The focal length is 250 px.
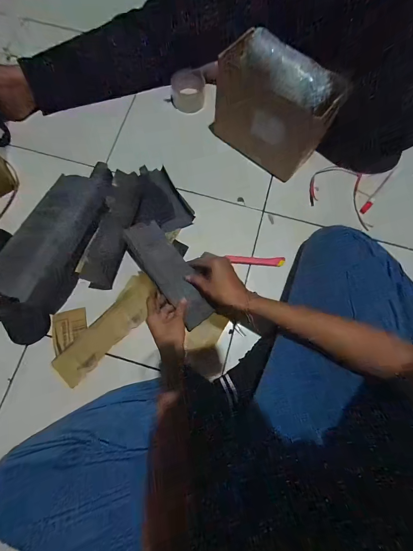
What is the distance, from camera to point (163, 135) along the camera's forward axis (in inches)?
30.17

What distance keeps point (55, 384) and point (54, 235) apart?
11.56 inches

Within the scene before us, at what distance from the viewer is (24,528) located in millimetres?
346

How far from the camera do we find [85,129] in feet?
2.348

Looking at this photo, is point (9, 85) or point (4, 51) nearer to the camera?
point (9, 85)

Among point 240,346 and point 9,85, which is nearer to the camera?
point 240,346

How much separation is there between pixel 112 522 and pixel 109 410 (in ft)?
0.521

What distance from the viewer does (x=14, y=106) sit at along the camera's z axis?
23.52 inches

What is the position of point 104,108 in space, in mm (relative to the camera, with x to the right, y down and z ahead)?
(-291, -477, 709)

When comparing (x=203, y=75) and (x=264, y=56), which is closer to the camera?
(x=264, y=56)

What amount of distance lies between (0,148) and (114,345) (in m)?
0.589

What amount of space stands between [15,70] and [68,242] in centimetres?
44.3

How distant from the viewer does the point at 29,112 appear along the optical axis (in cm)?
62.1

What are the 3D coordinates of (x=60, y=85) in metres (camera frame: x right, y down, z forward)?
(-0.372, -0.485, 0.632)

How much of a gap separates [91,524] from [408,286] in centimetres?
64.4

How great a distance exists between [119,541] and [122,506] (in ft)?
0.132

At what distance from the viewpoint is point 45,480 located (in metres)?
0.384

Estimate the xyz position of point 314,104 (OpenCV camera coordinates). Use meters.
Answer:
(0.199, -0.315, 0.459)

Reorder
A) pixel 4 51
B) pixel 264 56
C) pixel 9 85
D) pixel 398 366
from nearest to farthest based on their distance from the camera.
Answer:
pixel 398 366
pixel 264 56
pixel 9 85
pixel 4 51

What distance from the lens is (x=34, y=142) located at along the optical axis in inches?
25.79

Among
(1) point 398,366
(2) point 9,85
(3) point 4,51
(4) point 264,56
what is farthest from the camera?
(3) point 4,51

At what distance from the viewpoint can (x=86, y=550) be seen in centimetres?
36.5

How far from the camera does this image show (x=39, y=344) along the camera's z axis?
1.626 ft
